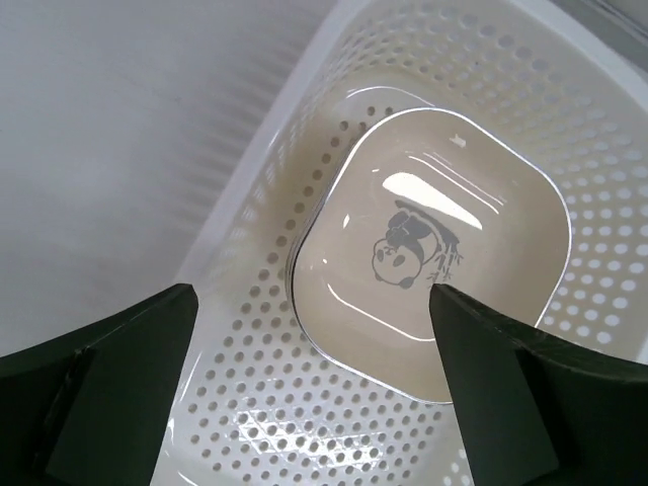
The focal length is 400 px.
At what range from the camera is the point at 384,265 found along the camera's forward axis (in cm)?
24.0

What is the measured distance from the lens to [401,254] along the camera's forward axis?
0.792 feet

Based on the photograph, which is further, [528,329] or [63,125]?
[63,125]

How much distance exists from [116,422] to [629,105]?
263mm

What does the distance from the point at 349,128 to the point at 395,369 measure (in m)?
0.151

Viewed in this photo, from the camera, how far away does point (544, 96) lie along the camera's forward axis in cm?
21.9

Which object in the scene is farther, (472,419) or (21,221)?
(21,221)

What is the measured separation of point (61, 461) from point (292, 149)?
192 mm

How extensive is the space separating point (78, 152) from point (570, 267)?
31.8cm

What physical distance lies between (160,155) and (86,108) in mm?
46

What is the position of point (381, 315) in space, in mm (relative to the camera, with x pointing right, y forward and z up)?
(33, 242, -41)

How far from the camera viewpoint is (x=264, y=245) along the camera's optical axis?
0.247 meters

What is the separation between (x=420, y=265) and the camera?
24.3cm

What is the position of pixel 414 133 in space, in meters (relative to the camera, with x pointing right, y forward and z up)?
(0.050, 0.224, 0.066)

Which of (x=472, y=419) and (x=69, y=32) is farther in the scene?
(x=69, y=32)

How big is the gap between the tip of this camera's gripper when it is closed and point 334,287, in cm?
8.6

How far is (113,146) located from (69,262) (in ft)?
0.237

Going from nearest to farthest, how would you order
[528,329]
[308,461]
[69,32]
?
[528,329], [69,32], [308,461]

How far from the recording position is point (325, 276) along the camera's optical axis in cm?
23.3

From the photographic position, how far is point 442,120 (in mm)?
222

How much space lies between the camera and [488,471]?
99 millimetres

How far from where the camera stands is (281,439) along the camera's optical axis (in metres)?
0.261

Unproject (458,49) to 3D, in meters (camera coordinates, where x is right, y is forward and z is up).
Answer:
(0.071, 0.212, 0.108)

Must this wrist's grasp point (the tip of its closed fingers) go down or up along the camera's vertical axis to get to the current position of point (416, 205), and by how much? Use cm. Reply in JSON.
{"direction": "up", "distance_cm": 4.3}

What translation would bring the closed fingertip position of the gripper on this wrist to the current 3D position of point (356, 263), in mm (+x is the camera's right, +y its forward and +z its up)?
(24, 87, 7)

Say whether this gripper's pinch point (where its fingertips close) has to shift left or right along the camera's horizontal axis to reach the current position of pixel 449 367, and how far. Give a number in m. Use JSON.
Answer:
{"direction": "right", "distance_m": 0.046}

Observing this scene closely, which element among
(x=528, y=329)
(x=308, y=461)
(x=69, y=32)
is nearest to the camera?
(x=528, y=329)
